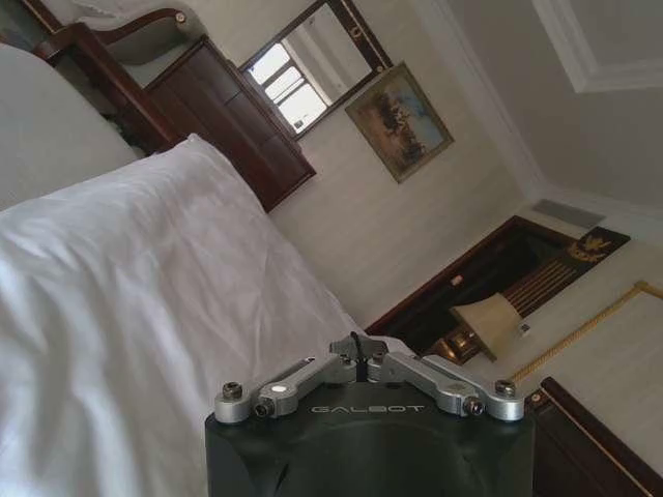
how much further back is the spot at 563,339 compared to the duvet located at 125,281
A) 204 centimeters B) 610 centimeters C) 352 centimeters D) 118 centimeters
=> A) 204 centimeters
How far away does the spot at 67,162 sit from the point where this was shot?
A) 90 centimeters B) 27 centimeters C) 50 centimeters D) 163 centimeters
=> A) 90 centimeters
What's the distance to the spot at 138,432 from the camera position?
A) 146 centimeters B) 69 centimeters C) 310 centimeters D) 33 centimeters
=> D) 33 centimeters
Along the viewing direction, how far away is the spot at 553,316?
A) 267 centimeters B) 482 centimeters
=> A) 267 centimeters
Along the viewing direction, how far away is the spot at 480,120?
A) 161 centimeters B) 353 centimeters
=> B) 353 centimeters
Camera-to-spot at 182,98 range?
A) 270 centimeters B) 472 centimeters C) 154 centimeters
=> A) 270 centimeters
